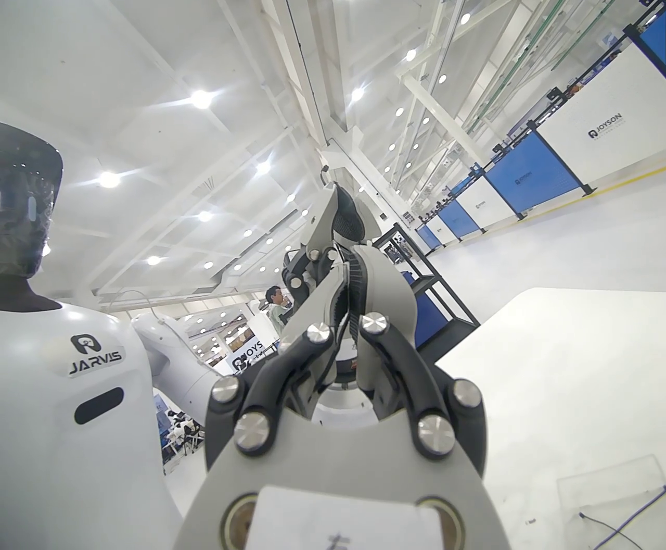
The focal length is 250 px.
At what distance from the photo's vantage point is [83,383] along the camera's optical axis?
272 mm

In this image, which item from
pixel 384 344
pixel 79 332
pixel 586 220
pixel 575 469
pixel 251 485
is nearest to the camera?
pixel 251 485

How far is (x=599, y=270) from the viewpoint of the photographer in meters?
1.722

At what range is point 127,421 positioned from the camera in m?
0.309

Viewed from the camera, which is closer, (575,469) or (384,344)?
(384,344)

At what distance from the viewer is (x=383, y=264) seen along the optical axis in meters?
0.107

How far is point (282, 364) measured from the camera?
7.7 centimetres

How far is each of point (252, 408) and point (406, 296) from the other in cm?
6.7

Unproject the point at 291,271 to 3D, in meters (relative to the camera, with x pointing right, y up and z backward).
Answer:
(-0.031, -0.004, -0.193)

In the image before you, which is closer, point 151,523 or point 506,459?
point 151,523

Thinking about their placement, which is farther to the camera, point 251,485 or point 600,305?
point 600,305

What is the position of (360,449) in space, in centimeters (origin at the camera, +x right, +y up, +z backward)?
(0.7, -4.4, -5.9)

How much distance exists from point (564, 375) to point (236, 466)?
20.61 inches

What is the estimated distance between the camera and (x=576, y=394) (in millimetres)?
337

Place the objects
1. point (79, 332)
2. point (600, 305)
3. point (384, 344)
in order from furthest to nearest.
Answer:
1. point (600, 305)
2. point (79, 332)
3. point (384, 344)

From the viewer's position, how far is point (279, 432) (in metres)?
0.062

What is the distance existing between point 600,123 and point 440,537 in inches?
152.27

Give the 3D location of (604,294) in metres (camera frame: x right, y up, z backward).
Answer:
(0.527, -0.052, -0.453)

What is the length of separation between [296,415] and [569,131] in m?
4.051

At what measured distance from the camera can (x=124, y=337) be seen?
1.192 ft

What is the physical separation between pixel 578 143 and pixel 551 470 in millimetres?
3861

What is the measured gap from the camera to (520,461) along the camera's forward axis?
0.314 m
